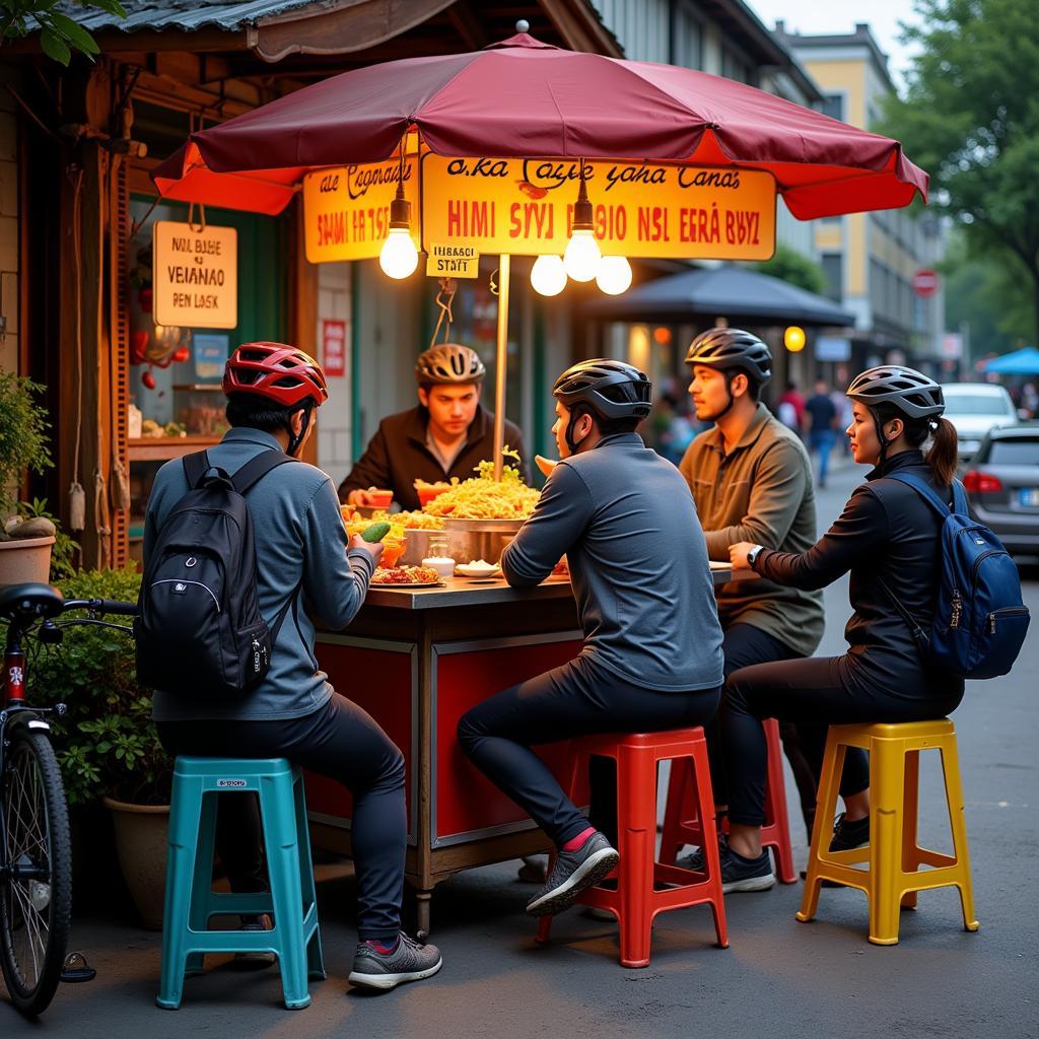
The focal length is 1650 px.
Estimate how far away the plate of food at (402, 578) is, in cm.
574.2
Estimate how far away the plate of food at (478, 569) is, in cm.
594.1
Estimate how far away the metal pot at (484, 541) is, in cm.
622.7
